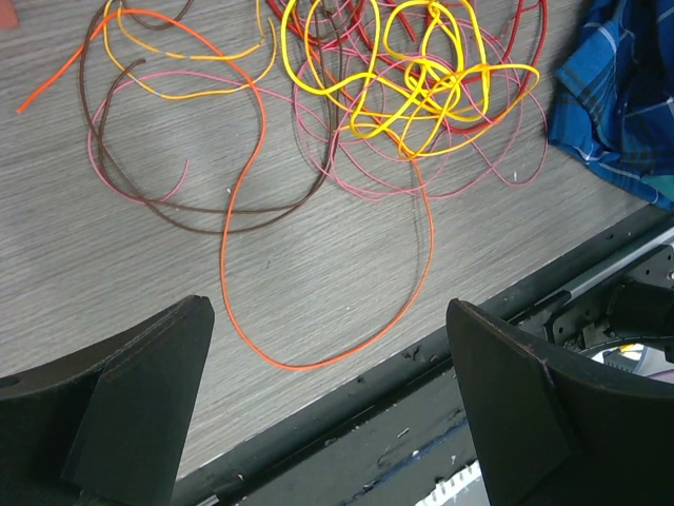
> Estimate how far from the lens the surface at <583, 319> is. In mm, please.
421 millimetres
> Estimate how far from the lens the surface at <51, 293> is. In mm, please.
239 millimetres
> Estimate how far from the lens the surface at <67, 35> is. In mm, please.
223 millimetres
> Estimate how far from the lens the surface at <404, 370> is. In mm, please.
372 millimetres
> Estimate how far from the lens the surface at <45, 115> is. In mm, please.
225 millimetres
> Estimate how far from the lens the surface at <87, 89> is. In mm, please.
231 millimetres
